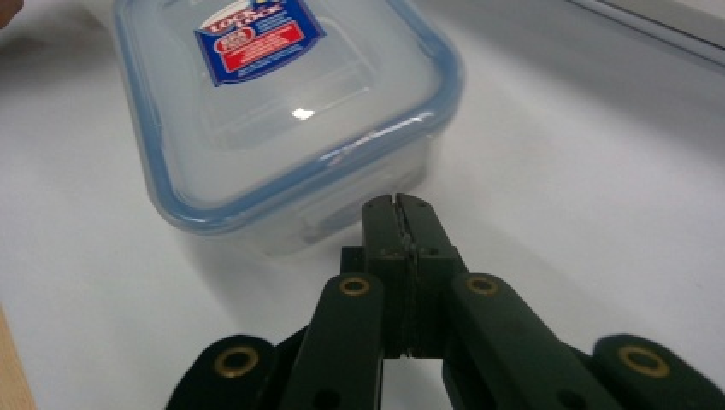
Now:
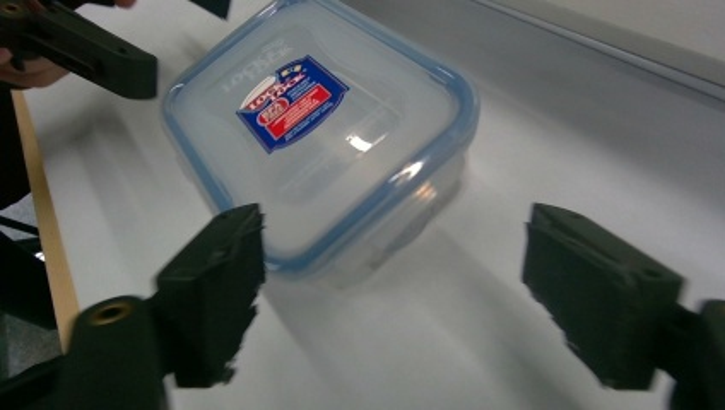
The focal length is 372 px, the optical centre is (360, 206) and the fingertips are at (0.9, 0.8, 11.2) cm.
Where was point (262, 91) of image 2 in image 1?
[230, 14]
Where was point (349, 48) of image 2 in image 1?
out of view
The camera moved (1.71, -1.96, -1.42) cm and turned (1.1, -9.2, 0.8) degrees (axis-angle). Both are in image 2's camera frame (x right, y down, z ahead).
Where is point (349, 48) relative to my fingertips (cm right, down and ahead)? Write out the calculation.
Same point in image 1: out of view, so can't triangulate
Depth ≈ 13.9 cm
Right of the camera = (x − centre x) × depth ÷ focal length = (349 − 360) × 13.9 ÷ 372 = -0.4 cm
Down from the camera = (y − centre y) × depth ÷ focal length = (48 − 206) × 13.9 ÷ 372 = -5.9 cm
Offset = (right, down, depth) − fingertips = (-0.4, -5.9, 13.9) − (0.9, 0.8, 11.2) = (-1.3, -6.7, 2.7) cm
Would closing now pinch that exact spot? no
